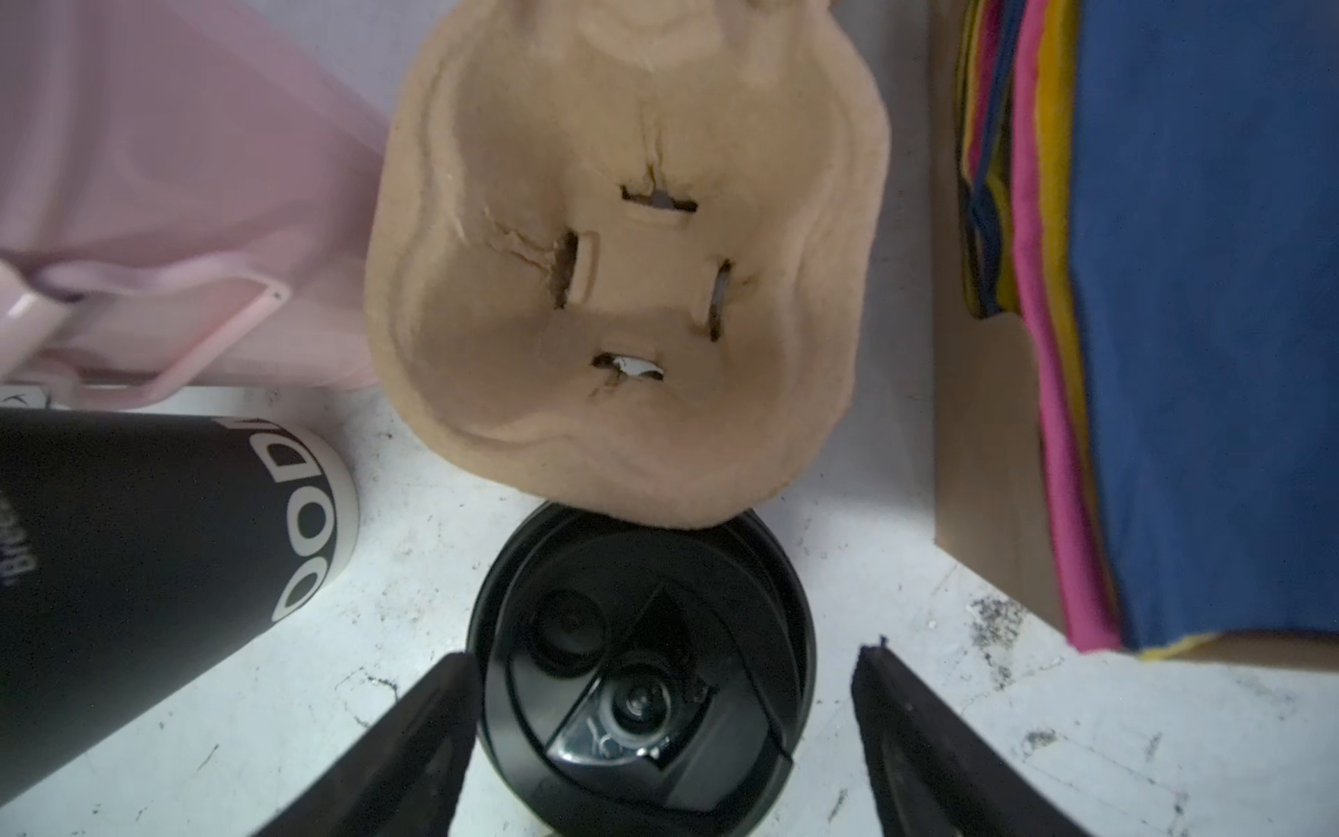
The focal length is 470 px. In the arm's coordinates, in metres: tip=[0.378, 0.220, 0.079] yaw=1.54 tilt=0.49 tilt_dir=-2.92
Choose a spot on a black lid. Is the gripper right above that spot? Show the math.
Black lid: pixel (644, 635)
Spot straight below the gripper: (671, 644)
Offset right in the picture ≈ -0.007 m
Offset up in the picture ≈ 0.002 m
Picture right, in the arm's axes = (cos(yaw), sin(yaw)) = (cos(1.54), sin(1.54)) = (0.031, 1.000)
Picture up, in the arm's axes = (-sin(yaw), cos(yaw)) = (-1.000, 0.031)
Move = offset right × picture right + offset up × picture up = -0.007 × (0.031, 1.000) + 0.002 × (-1.000, 0.031) = (-0.002, -0.007) m
Target = tip + move = (0.378, 0.220) + (-0.002, -0.007) = (0.376, 0.213) m
Length of the move = √((-0.002)² + (-0.007)²) = 0.007 m
Lined up (within 0.02 m)? 0.007 < 0.02, so yes
